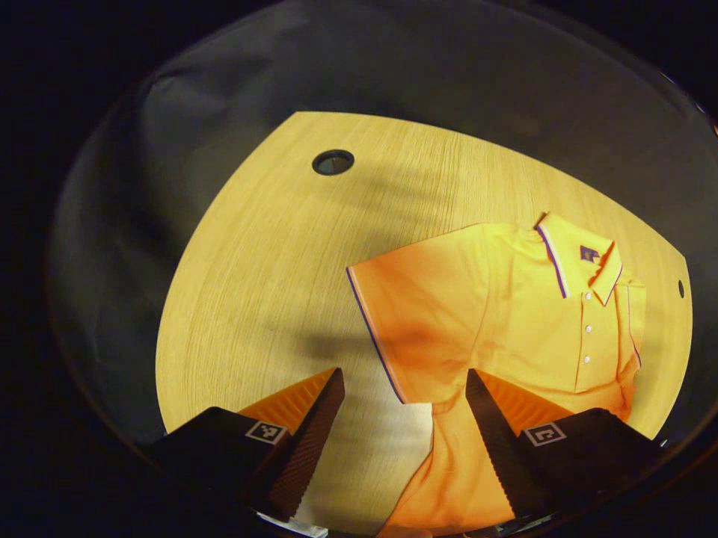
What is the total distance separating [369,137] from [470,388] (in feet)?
1.221

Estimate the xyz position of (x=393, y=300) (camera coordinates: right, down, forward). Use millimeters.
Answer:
(32, 35, 225)

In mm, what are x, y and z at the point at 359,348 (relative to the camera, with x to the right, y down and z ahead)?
(-2, 84, 211)

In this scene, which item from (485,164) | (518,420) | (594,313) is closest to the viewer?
(518,420)

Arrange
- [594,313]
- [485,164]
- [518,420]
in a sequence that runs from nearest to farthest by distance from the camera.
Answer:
[518,420]
[594,313]
[485,164]

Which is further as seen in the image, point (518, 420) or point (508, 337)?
point (508, 337)

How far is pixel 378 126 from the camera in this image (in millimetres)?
321

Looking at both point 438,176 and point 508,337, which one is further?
point 438,176

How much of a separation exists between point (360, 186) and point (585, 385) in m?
0.416

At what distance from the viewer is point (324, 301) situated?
0.750 ft

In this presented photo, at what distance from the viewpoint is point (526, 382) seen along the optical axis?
18.0 cm

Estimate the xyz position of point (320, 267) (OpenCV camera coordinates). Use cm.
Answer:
(-3.9, -0.1, 24.1)

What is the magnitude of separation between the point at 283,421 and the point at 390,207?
252 mm

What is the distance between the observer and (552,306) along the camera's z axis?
0.209 meters

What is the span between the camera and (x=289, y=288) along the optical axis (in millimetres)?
235

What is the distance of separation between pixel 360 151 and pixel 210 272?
0.265 m

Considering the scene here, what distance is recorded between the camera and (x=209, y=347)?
0.217 metres

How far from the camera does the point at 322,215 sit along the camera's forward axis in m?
0.264

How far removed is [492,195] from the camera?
0.270 m

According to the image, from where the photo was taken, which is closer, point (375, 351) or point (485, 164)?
point (375, 351)

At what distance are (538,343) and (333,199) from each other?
0.993 ft

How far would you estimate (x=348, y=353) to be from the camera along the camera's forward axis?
210 millimetres

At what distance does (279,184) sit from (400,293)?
0.220 meters
